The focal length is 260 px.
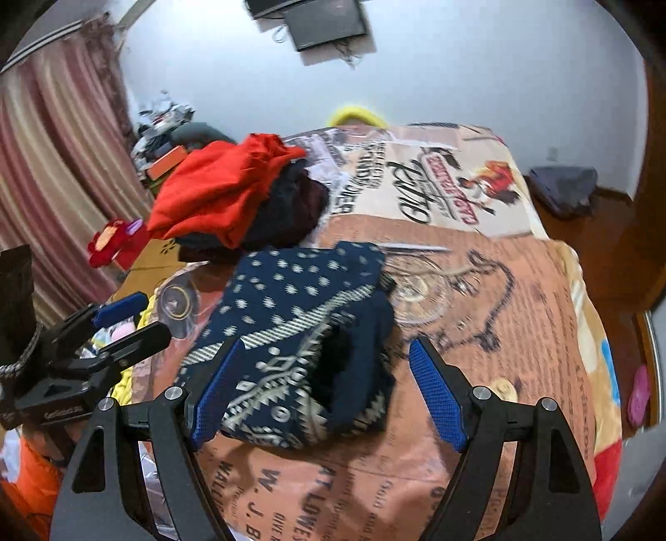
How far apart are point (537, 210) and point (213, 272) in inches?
59.92

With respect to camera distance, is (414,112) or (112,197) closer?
(414,112)

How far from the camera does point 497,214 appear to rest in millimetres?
434

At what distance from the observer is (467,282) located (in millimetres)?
321

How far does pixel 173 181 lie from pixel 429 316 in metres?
0.47

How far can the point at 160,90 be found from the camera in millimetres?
1301

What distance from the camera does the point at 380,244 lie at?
40.1cm

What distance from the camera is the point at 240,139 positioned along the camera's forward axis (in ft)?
5.14

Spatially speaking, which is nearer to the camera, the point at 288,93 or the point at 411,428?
the point at 411,428

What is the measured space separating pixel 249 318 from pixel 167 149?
5.171ft

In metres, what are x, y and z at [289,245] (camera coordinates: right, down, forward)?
(-0.065, -0.054, 0.467)

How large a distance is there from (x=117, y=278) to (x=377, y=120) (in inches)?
64.82

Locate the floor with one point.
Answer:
(602, 239)

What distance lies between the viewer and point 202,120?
1492 millimetres

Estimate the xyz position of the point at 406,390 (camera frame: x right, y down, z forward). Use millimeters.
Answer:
(73, 104, 205)

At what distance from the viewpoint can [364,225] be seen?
1.411 ft

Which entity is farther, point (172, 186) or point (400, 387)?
point (172, 186)

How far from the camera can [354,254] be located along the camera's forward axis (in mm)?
306
